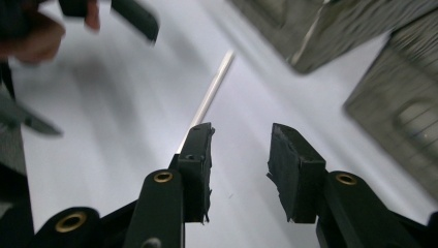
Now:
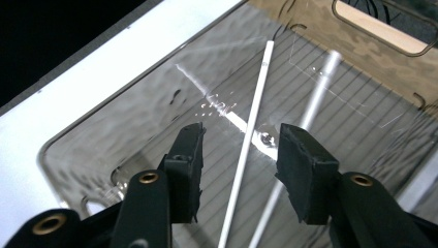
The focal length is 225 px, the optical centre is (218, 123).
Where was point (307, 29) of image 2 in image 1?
out of view
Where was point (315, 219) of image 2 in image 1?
on the gripper
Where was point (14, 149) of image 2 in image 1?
out of view
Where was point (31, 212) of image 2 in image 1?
[164, 9]
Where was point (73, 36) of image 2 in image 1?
out of view
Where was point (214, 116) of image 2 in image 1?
out of view
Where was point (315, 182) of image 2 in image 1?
on the gripper
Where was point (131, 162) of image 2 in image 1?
out of view
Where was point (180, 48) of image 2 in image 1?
out of view
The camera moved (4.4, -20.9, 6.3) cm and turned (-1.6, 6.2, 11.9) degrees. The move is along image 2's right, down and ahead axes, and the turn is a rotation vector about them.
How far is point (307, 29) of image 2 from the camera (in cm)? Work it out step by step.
In image 1: out of view, so can't triangulate
Estimated depth ≈ 24.3 cm
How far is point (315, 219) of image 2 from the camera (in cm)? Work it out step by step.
In image 1: it moves with the camera, so can't triangulate
Estimated depth ≈ 7.3 cm
